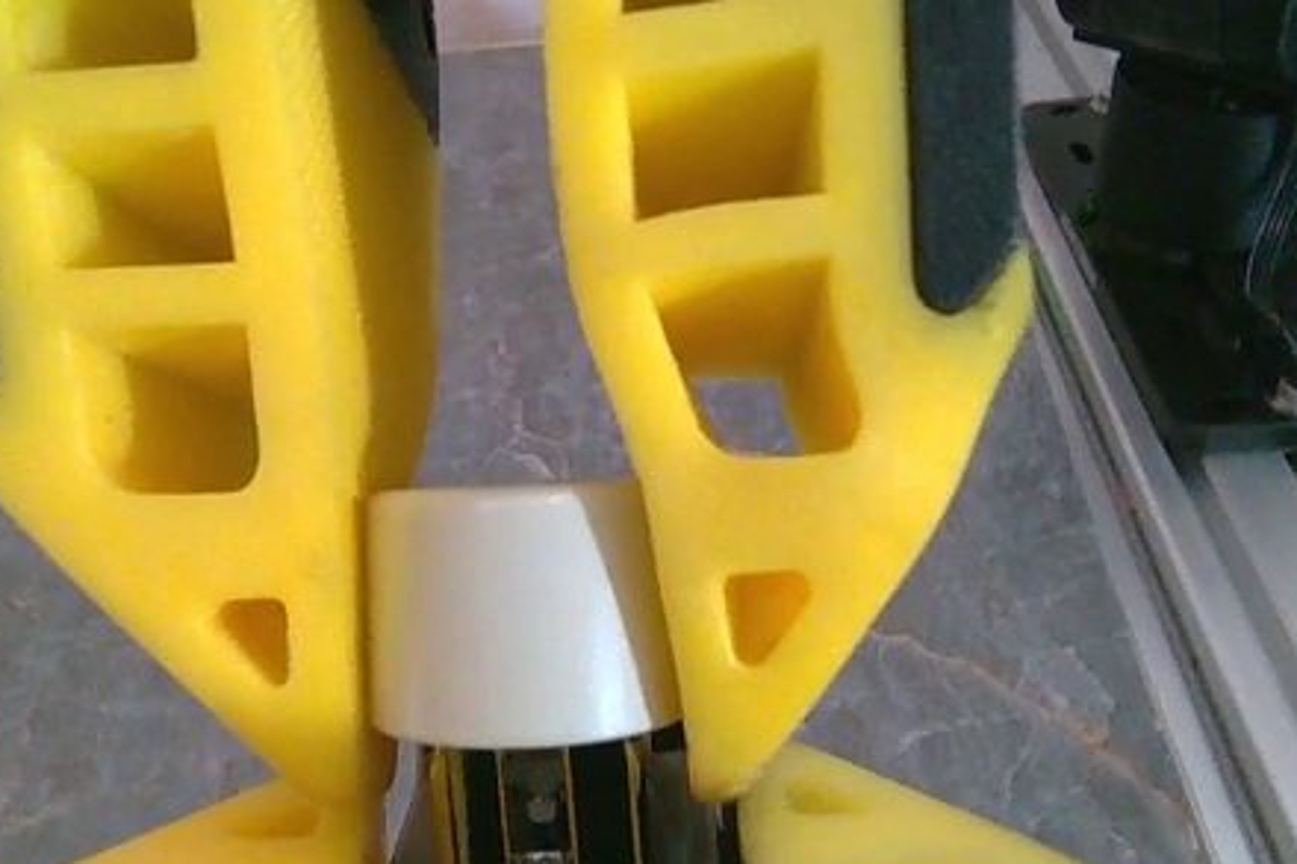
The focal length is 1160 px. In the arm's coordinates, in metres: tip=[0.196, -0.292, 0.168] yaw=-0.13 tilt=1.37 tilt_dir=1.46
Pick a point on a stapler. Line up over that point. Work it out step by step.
Stapler: pixel (514, 614)
Where the gripper would land: (569, 809)
Offset right in the picture ≈ 0.001 m
Offset up in the picture ≈ -0.007 m (measured parallel to the ground, though from here the point appears above the landing spot)
Picture right, in the arm's axes = (cos(yaw), sin(yaw)) = (cos(-0.13), sin(-0.13)) = (0.992, -0.130)
Picture up, in the arm's axes = (-sin(yaw), cos(yaw)) = (0.130, 0.992)
Move = offset right · picture right + offset up · picture up = 0.001 · (0.992, -0.130) + (-0.007) · (0.130, 0.992) = (0.000, -0.007) m
Goal = tip + move = (0.196, -0.292) + (0.000, -0.007) = (0.196, -0.299) m
Distance to move = √(0.000² + (-0.007)²) = 0.007 m
Already lined up (within 0.02 m)? 0.007 < 0.02, so yes
